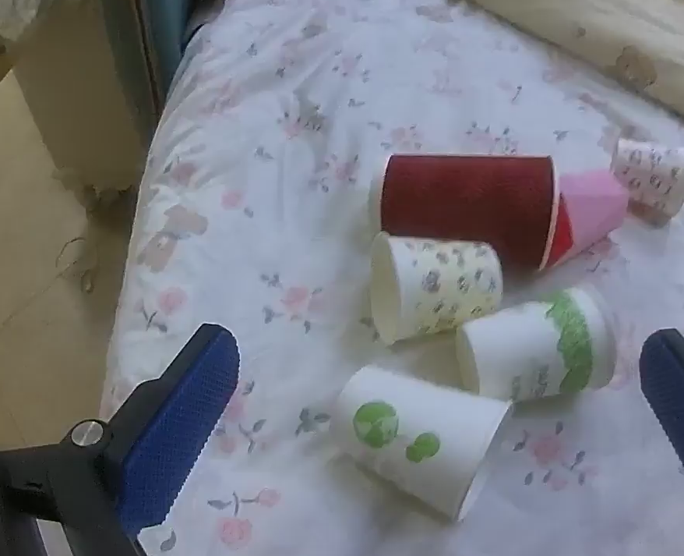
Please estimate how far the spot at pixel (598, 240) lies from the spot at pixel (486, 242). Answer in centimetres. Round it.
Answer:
11cm
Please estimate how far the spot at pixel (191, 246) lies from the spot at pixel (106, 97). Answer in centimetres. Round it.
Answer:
59cm
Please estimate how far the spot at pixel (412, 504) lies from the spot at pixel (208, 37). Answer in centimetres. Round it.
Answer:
52cm
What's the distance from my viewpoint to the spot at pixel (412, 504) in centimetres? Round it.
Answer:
25cm
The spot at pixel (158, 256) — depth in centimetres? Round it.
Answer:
34cm
